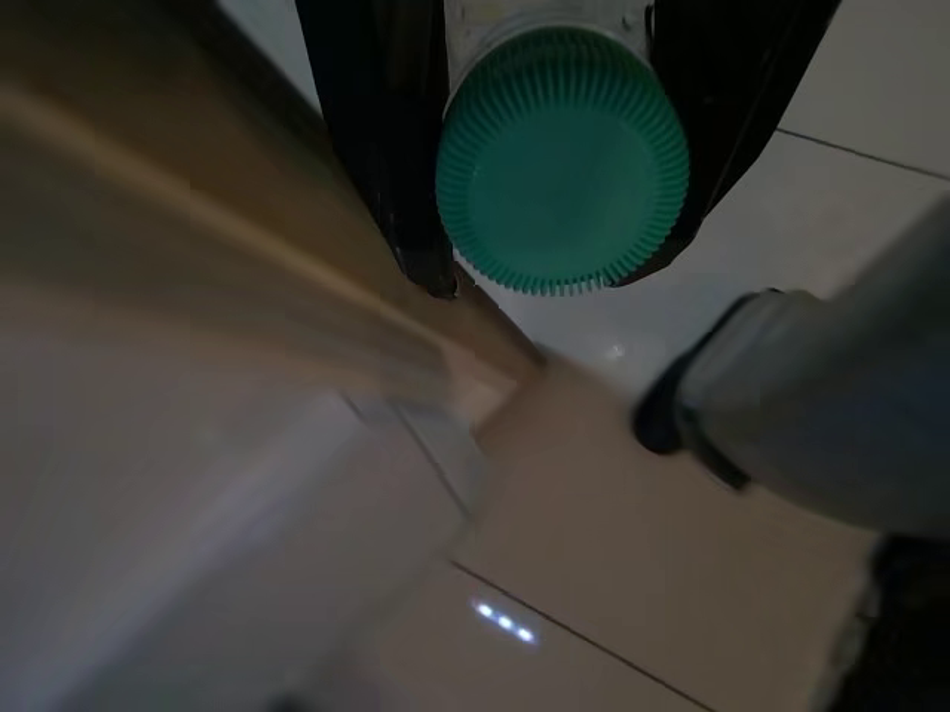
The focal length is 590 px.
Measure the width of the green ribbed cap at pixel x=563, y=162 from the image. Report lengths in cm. Something like 3.1 cm.
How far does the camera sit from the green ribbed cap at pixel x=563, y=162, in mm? It's about 69 mm away.
